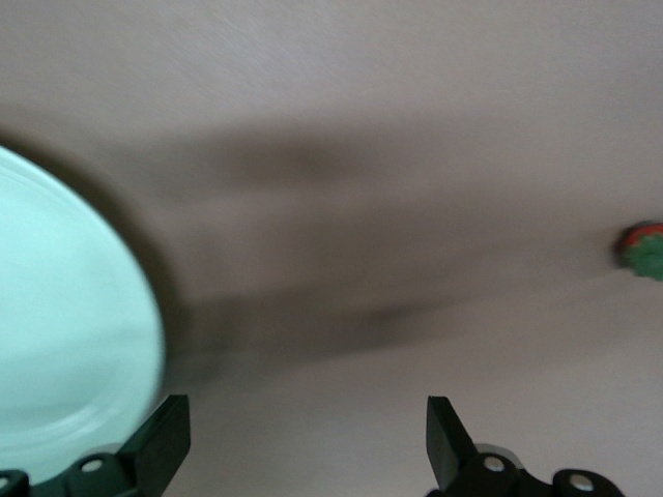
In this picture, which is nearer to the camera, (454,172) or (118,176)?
(118,176)

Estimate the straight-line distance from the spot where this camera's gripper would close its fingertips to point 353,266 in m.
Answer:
0.081

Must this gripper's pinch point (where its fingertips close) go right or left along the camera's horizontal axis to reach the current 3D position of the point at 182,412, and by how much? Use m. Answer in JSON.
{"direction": "left", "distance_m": 0.045}

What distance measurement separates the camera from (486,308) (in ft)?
0.791

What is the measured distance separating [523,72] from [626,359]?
0.208m

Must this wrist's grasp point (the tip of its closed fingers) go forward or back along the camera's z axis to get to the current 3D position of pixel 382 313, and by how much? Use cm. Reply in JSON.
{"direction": "forward", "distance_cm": 6.9}

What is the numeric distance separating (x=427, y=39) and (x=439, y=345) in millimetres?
169

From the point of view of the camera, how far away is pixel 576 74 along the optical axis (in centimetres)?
19.9

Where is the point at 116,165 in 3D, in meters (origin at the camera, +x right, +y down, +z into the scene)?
(-0.102, -0.041, 0.186)

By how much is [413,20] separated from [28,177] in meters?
0.181

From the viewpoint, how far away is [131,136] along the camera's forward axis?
18.2 cm

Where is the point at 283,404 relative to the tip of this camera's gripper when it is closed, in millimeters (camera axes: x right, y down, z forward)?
(-21, 31, 82)

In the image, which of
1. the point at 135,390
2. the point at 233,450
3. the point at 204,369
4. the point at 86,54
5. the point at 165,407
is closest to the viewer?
the point at 165,407

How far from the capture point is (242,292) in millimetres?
217

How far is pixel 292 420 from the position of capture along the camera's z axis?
252mm

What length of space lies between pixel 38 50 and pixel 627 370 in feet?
1.252

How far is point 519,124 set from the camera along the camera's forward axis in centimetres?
20.4

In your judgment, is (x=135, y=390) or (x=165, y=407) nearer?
(x=165, y=407)

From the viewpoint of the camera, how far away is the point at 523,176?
21.5 cm

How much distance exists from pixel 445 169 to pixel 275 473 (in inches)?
8.73

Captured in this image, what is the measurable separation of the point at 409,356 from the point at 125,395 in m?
0.161

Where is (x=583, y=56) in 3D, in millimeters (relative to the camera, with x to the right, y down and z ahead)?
(123, -97, 197)

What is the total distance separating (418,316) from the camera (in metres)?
0.237

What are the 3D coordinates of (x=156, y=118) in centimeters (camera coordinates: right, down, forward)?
(-8.1, -6.1, 18.1)

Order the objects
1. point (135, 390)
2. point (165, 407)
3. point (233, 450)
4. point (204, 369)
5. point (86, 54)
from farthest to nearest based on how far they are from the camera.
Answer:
point (233, 450), point (204, 369), point (135, 390), point (86, 54), point (165, 407)

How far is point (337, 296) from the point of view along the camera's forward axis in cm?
22.5
